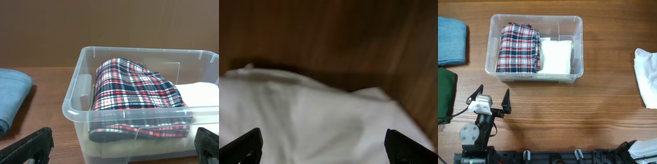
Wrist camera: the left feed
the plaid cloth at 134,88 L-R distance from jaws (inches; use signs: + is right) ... +0.7
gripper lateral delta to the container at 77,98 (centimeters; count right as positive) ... -7.0
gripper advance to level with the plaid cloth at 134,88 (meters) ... 0.179
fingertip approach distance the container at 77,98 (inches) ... 4.5
